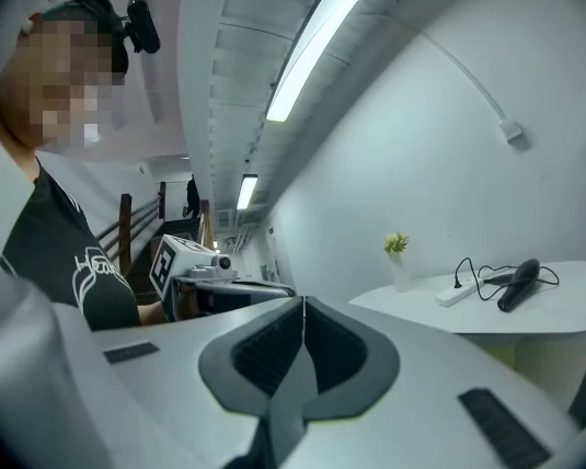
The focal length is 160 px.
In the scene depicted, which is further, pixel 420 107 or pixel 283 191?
pixel 283 191

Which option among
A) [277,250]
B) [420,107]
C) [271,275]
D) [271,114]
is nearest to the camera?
[420,107]

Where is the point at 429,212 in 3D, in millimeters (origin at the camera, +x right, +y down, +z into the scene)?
(827, -119, 813)

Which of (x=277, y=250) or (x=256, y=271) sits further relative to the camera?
(x=256, y=271)

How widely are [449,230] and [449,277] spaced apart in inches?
10.50

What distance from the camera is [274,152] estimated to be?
2.251 metres

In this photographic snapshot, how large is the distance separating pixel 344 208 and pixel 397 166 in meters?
0.640

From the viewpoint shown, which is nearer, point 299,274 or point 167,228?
point 299,274

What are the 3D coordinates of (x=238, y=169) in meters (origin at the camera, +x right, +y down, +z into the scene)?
(-0.879, -1.017, 2.437)

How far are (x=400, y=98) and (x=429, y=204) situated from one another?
0.755m

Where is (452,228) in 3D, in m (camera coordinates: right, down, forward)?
(0.895, -0.011, 0.701)

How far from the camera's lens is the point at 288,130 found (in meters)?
1.867

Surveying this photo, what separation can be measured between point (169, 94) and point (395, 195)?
375.5 centimetres

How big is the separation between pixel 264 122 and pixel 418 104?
1.549 meters

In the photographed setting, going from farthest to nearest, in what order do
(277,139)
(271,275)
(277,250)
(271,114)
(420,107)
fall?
1. (271,275)
2. (277,250)
3. (277,139)
4. (271,114)
5. (420,107)

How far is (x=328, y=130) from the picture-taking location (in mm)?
1500

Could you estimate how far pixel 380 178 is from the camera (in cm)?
109.1

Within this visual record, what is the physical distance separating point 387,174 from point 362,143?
1.213 ft

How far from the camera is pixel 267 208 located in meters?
3.557

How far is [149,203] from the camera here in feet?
11.424

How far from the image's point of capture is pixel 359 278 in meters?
1.462

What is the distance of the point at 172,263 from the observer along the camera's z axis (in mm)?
173

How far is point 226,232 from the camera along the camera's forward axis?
174.61 inches
